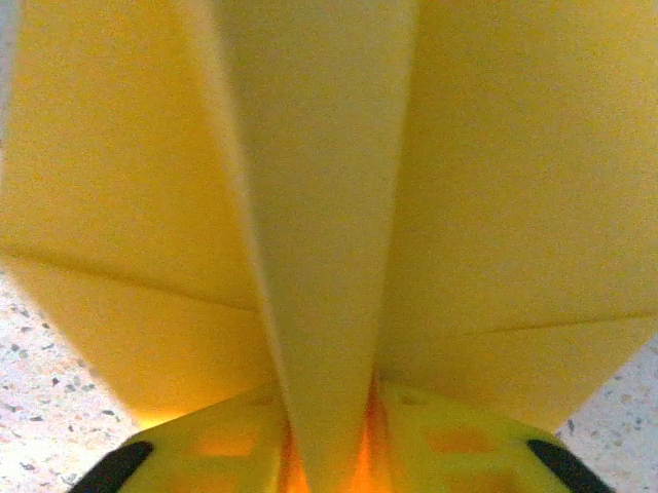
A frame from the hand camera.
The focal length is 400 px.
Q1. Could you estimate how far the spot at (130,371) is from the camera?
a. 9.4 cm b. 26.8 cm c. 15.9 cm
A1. a.

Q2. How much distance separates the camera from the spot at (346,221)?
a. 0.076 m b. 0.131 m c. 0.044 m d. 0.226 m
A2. a.

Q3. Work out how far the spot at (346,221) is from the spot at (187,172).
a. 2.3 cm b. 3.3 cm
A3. b.

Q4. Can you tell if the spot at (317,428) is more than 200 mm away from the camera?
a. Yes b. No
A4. b.

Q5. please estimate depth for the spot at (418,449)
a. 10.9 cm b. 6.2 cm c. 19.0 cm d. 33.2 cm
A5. b.

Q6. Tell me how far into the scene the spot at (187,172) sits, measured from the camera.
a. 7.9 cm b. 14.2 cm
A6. a.

